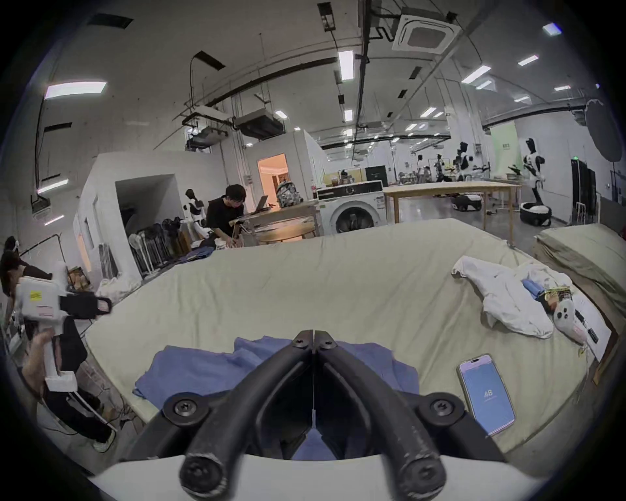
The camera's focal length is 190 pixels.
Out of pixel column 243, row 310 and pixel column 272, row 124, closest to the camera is pixel column 243, row 310.
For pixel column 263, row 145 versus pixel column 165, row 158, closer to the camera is pixel column 165, row 158.
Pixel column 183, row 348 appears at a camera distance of 378mm.
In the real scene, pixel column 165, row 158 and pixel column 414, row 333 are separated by 6153mm, point to point.
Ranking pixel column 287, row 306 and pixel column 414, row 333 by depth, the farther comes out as pixel column 287, row 306.
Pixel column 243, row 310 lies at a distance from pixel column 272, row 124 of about 6295mm.
